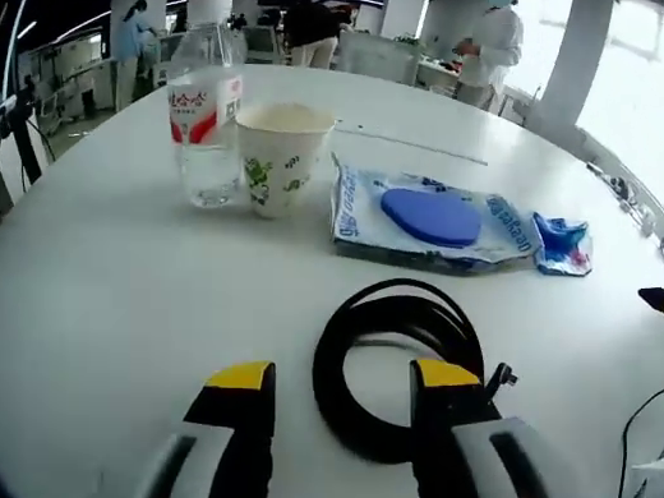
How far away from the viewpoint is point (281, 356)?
14.3cm

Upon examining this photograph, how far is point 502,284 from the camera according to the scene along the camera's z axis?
0.208 metres

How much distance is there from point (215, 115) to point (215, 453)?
189 mm

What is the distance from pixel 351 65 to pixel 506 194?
133.4 cm

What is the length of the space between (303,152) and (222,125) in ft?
0.209

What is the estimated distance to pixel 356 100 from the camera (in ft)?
1.726

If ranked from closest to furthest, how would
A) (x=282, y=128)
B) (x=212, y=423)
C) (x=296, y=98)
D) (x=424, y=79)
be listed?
(x=212, y=423), (x=282, y=128), (x=296, y=98), (x=424, y=79)

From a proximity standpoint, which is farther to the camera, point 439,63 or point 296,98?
point 439,63

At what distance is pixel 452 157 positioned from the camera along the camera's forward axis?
386 mm

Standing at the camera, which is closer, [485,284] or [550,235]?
[485,284]

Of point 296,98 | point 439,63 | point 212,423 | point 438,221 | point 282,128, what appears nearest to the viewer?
point 212,423

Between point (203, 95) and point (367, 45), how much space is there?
4.911ft

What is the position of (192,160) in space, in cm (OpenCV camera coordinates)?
(-10.9, -6.8, 18.1)

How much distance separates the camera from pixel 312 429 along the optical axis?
11.7cm

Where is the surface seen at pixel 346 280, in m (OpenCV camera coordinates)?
(0.010, 0.022, 0.189)

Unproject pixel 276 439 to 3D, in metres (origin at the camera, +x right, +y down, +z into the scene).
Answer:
(-0.029, 0.097, 0.110)

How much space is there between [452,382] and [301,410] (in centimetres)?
8.1

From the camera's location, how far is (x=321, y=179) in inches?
10.81

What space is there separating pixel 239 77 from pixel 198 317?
169 millimetres

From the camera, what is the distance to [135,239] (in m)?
0.181

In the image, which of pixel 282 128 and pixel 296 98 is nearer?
pixel 282 128

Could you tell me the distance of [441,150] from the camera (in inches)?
15.67

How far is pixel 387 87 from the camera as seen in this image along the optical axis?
70.4 cm
